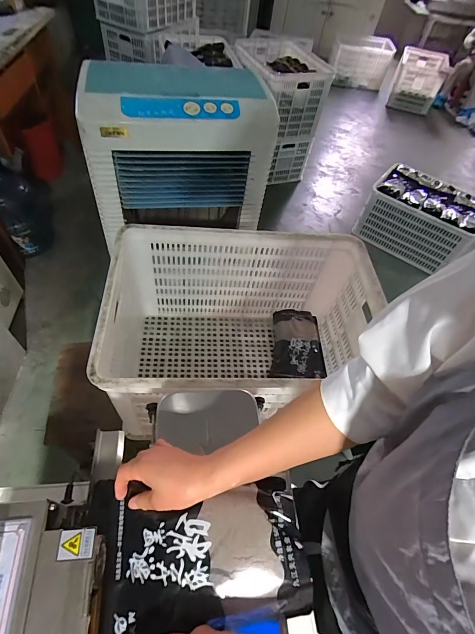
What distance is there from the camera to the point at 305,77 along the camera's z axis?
1.987 metres

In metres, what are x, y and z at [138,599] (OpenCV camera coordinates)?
(-0.110, 0.312, 0.351)

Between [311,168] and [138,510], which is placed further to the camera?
[311,168]

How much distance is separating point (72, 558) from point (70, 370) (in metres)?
0.687

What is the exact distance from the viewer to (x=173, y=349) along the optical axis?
3.313 ft

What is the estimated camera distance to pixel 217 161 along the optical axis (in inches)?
43.72

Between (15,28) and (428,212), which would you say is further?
(428,212)

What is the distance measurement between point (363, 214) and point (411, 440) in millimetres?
2075

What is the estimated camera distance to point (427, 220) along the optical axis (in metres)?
1.962

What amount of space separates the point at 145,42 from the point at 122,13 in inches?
8.85

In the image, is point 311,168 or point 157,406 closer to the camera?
point 157,406

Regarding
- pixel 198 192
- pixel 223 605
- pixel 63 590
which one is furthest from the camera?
pixel 198 192

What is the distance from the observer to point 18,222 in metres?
1.574

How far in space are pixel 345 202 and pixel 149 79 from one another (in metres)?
1.792

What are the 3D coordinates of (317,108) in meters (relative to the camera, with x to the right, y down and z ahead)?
(0.498, -1.312, 2.121)

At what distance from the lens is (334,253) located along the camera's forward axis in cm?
94.0

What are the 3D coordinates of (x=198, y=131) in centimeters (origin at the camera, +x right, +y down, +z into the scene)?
(-12.2, -57.3, 102.0)

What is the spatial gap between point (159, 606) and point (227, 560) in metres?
0.086

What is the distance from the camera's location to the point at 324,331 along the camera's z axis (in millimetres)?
1054

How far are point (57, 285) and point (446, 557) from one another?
1.874 meters

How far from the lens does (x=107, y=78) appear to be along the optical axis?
1.031 metres

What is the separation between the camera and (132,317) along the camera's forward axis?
1.033 meters

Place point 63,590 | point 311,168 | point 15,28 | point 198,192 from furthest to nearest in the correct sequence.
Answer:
point 311,168, point 15,28, point 198,192, point 63,590
